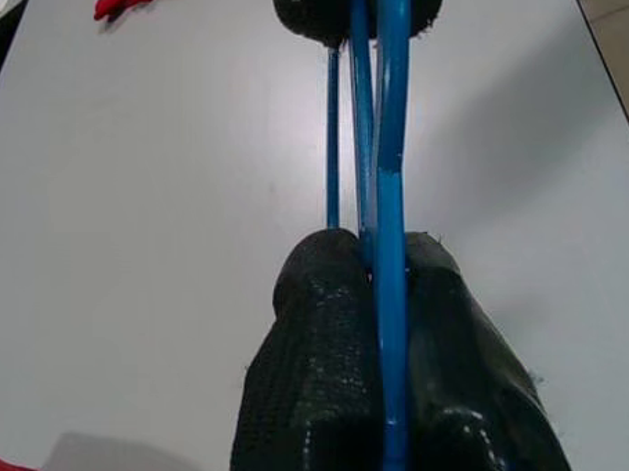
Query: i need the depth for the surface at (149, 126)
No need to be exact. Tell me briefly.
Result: I'd say 47 cm.
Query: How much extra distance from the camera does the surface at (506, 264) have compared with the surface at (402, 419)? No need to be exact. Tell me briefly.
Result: Just about 19 cm.
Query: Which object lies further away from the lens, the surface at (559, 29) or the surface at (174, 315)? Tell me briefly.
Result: The surface at (174, 315) is the farther one.
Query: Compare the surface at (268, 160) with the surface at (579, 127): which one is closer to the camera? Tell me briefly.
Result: Should be the surface at (579, 127).
